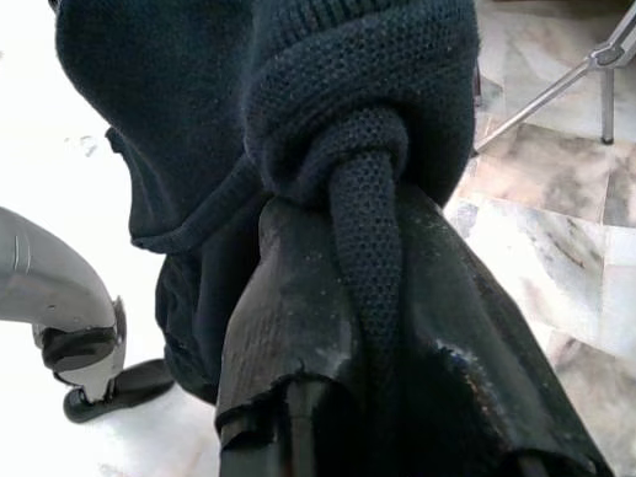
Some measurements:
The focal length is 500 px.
pixel (378,118) camera range = 6.4 cm
measured depth of pixel (330,180) = 6.6 cm
depth reading for pixel (374,171) = 6.3 cm
pixel (513,261) depth value = 108.9 cm
